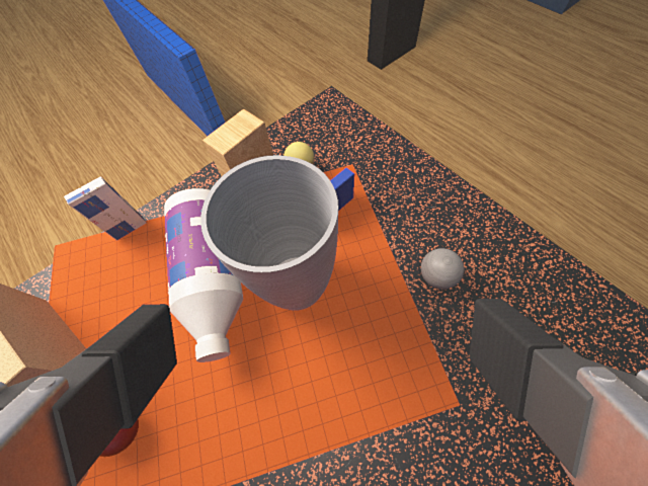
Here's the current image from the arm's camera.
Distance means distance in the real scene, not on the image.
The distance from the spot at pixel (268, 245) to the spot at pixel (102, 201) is 0.190 m.
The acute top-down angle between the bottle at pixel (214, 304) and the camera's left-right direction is 75 degrees.
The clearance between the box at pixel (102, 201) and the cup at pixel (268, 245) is 0.166 m.
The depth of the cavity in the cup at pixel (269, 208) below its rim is 0.149 m.
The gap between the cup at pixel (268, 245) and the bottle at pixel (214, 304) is 0.014 m.
